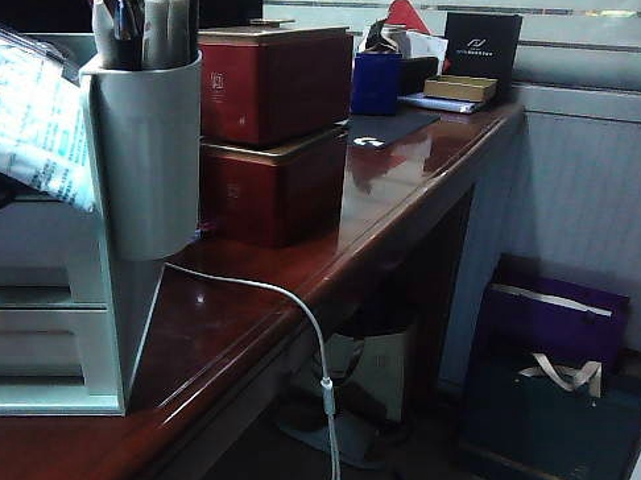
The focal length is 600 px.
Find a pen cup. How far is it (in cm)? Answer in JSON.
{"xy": [147, 145], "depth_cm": 29.1}
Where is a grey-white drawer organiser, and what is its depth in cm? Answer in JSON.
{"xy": [15, 305], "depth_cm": 32.8}
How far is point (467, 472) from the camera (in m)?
1.360
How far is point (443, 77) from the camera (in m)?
1.259
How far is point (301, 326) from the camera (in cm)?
46.9
